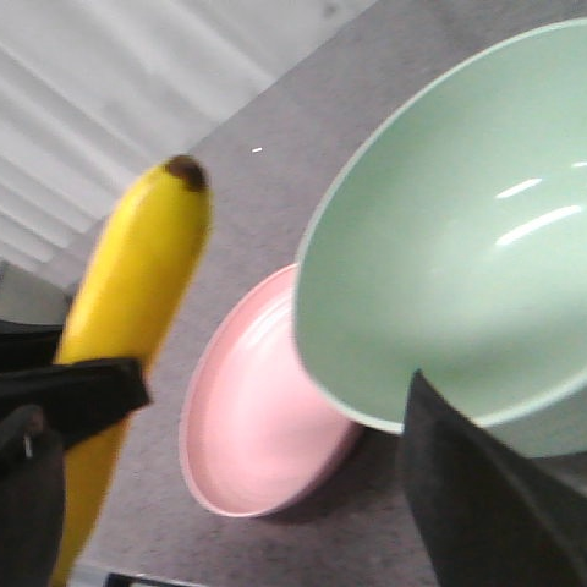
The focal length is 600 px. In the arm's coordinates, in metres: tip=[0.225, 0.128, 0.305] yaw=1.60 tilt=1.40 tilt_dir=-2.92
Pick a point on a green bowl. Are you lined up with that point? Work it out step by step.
Green bowl: pixel (454, 256)
Where the gripper would land if it went straight down: right of the picture
Error right in the picture ~ 0.014 m, after correcting for the viewing angle (in raw pixels, the point is left of the landing spot)
Error up in the picture ~ 0.215 m
Picture right, in the arm's axes = (cos(yaw), sin(yaw)) = (cos(1.60), sin(1.60)) = (-0.029, 1.000)
Picture up, in the arm's axes = (-sin(yaw), cos(yaw)) = (-1.000, -0.029)
Move = error right * picture right + error up * picture up = 0.014 * (-0.029, 1.000) + 0.215 * (-1.000, -0.029) = (-0.215, 0.008) m
Goal = tip + move = (0.225, 0.128) + (-0.215, 0.008) = (0.010, 0.136) m
Distance to move = sqrt((-0.215)**2 + 0.008**2) = 0.215 m
Lined up (within 0.02 m)? 0.215 >= 0.02, so no
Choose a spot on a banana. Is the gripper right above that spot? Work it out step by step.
Banana: pixel (149, 247)
Where the gripper would land if it went straight down: right of the picture
Error right in the picture ~ -0.034 m
Error up in the picture ~ 0.108 m
Picture right, in the arm's axes = (cos(yaw), sin(yaw)) = (cos(1.60), sin(1.60)) = (-0.029, 1.000)
Picture up, in the arm's axes = (-sin(yaw), cos(yaw)) = (-1.000, -0.029)
Move = error right * picture right + error up * picture up = -0.034 * (-0.029, 1.000) + 0.108 * (-1.000, -0.029) = (-0.107, -0.037) m
Goal = tip + move = (0.225, 0.128) + (-0.107, -0.037) = (0.118, 0.091) m
Distance to move = sqrt((-0.107)**2 + (-0.037)**2) = 0.113 m
Lined up (within 0.02 m)? 0.113 >= 0.02, so no
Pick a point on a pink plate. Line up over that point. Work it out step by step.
Pink plate: pixel (263, 439)
Where the gripper would land if it went straight down: right of the picture
Error right in the picture ~ -0.172 m
Error up in the picture ~ 0.215 m
Picture right, in the arm's axes = (cos(yaw), sin(yaw)) = (cos(1.60), sin(1.60)) = (-0.029, 1.000)
Picture up, in the arm's axes = (-sin(yaw), cos(yaw)) = (-1.000, -0.029)
Move = error right * picture right + error up * picture up = -0.172 * (-0.029, 1.000) + 0.215 * (-1.000, -0.029) = (-0.210, -0.178) m
Goal = tip + move = (0.225, 0.128) + (-0.210, -0.178) = (0.015, -0.050) m
Distance to move = sqrt((-0.210)**2 + (-0.178)**2) = 0.275 m
Lined up before the move (within 0.02 m)? 0.275 >= 0.02, so no
